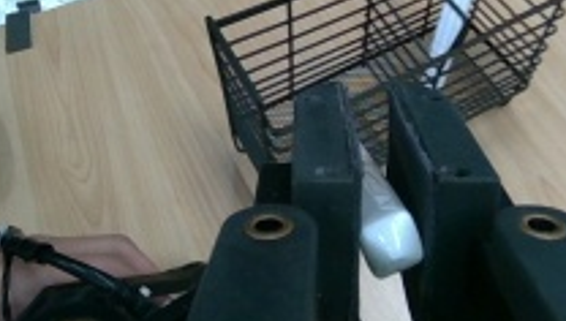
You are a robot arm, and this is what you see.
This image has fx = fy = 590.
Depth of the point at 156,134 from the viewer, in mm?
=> 447 mm
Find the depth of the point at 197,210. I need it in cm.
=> 41.3 cm
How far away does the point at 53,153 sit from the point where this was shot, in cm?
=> 44.7 cm
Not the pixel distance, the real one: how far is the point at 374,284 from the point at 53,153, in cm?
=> 25.0 cm
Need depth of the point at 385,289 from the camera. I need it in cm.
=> 37.6 cm
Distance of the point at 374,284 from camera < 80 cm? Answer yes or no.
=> yes
